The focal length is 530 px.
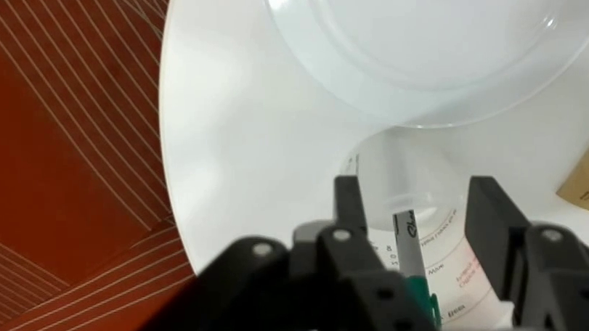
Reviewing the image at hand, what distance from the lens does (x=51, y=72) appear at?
62.6cm

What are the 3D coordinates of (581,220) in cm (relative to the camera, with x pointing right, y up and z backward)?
(18.0, -3.4, -32.8)

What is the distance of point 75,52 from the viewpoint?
24.20 inches

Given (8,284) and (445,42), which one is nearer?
(445,42)

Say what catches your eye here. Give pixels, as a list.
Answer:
- marker [407, 244]
- cup [454, 260]

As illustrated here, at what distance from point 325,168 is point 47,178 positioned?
1.572 feet

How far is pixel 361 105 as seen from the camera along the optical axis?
306 mm

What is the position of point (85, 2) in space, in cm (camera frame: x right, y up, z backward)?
(-22.8, 17.9, -59.1)

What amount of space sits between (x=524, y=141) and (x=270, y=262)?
244 mm

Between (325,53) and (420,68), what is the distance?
0.179ft

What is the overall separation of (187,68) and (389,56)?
4.56 inches

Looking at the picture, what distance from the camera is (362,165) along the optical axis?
30.4 centimetres

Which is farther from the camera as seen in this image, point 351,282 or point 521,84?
point 521,84

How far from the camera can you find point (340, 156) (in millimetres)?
325

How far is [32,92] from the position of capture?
637 mm

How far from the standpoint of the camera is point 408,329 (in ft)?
0.288

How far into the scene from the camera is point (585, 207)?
1.058 feet

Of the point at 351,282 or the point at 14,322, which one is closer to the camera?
the point at 351,282
